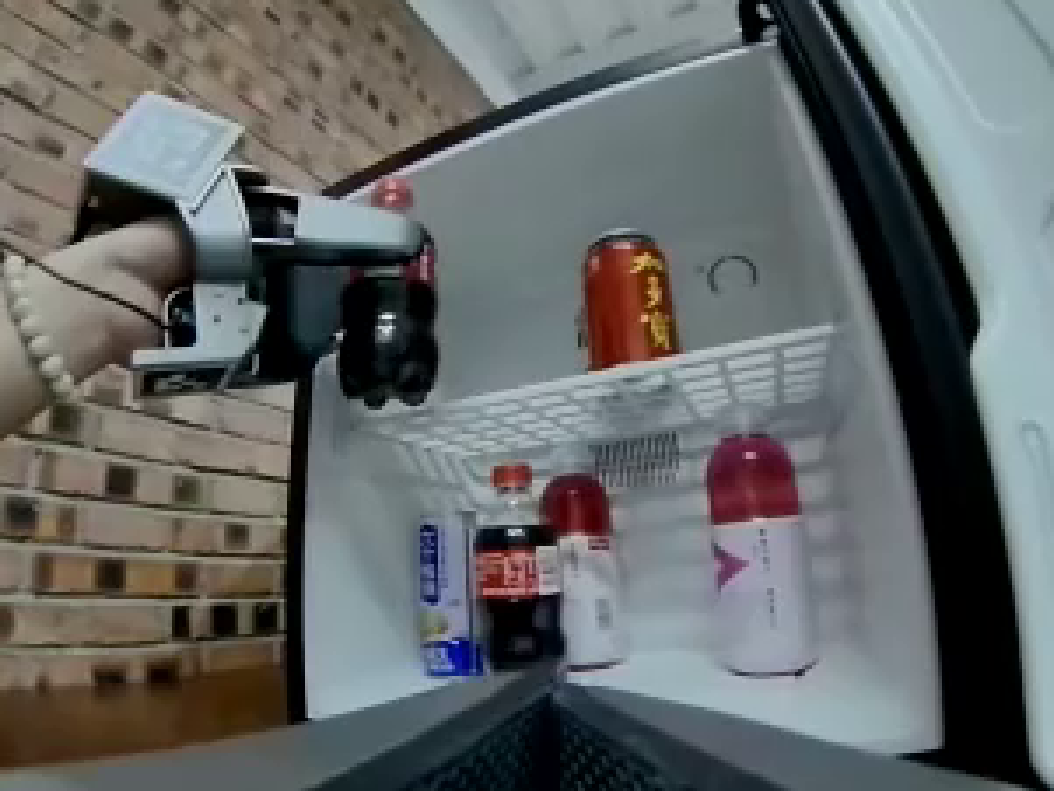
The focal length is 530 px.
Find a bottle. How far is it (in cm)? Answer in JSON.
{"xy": [765, 614], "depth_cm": 31.8}
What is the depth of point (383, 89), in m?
1.122
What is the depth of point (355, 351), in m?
0.300
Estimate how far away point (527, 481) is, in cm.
37.6
